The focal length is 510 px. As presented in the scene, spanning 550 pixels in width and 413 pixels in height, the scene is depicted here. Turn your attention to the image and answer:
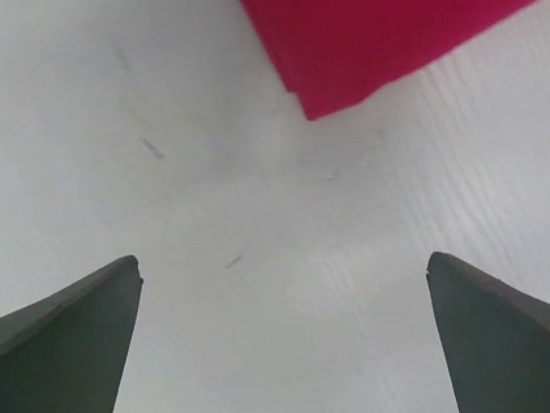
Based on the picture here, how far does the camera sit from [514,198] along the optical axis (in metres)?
0.234

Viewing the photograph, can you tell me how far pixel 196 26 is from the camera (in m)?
0.221

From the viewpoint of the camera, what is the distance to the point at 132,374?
0.969 ft

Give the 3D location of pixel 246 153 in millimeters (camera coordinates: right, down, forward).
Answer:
(-13, -25, 239)

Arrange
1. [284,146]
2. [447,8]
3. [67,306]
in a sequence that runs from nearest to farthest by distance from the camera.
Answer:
[67,306] → [447,8] → [284,146]

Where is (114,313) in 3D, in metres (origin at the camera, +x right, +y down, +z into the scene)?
(-0.041, 0.027, 0.129)

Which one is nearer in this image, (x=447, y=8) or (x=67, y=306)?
(x=67, y=306)

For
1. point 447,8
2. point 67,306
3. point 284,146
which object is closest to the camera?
point 67,306

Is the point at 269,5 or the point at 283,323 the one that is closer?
the point at 269,5

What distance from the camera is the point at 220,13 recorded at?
0.715 feet

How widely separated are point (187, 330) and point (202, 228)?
0.063 metres

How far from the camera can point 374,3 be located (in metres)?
0.203

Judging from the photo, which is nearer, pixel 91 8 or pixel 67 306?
pixel 67 306

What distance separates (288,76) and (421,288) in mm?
125

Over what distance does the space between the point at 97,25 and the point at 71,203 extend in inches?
3.50

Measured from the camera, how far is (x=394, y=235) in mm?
247

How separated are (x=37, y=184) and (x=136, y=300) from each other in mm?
138

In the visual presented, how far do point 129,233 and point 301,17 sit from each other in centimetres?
13.6

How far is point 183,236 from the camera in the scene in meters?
0.259

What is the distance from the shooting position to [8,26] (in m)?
0.230

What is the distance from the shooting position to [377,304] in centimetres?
26.2

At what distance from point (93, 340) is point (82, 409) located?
15mm

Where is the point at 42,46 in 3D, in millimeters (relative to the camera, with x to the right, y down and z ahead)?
(-106, -73, 232)
